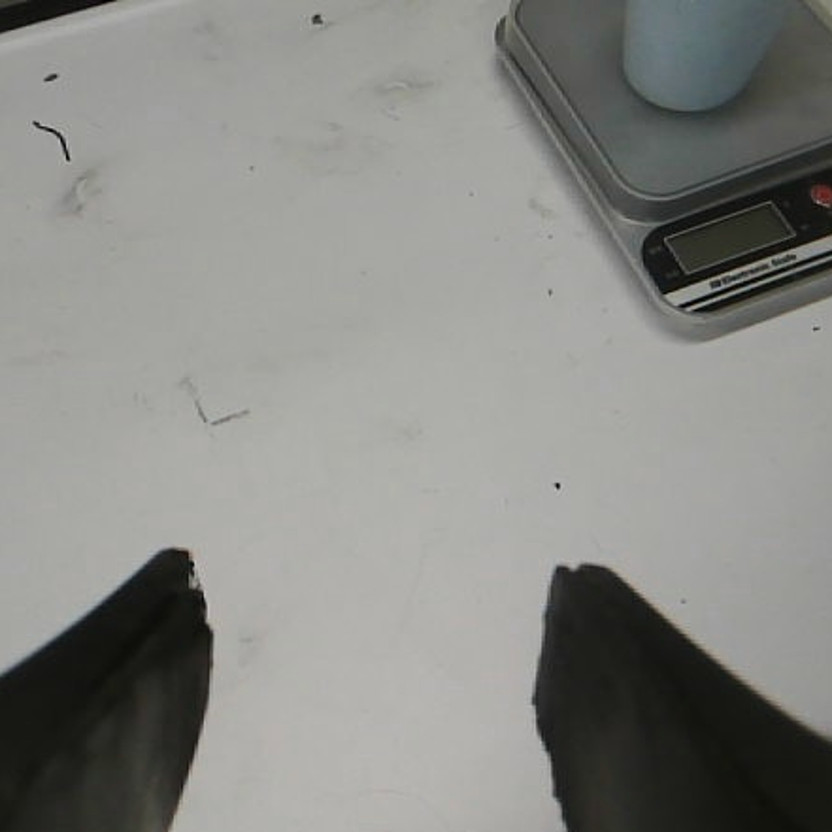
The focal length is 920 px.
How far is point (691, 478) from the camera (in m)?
0.38
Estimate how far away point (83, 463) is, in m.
0.39
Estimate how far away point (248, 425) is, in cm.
39.9
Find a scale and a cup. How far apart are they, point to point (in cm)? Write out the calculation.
Scale: at (776, 199), depth ≈ 41.7 cm
Cup: at (693, 51), depth ≈ 38.6 cm
Gap in the image plane ≈ 7.2 cm
Depth gap = 41.7 - 38.6 = 3.1 cm
Straight-line distance = √(gap in the image plane² + depth gap²) = √(7.2² + 3.1²) = 7.8 cm
